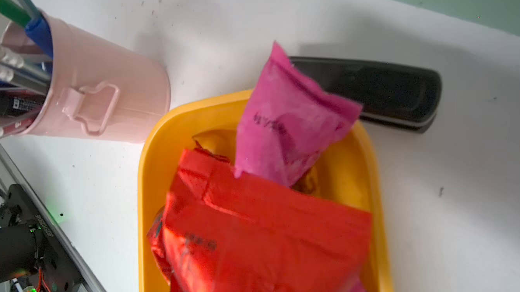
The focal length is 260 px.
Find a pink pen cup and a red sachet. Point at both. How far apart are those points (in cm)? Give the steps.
Pink pen cup: pixel (109, 91), depth ≈ 21.3 cm
Red sachet: pixel (260, 250), depth ≈ 6.9 cm
Offset across the image ≈ 12.3 cm
Depth offset = 21.3 - 6.9 = 14.4 cm
Total distance = sqrt(offset across the image^2 + depth offset^2) = sqrt(12.3^2 + 14.4^2) = 18.9 cm
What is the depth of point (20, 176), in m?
0.40
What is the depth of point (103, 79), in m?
0.21
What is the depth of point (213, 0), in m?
0.25
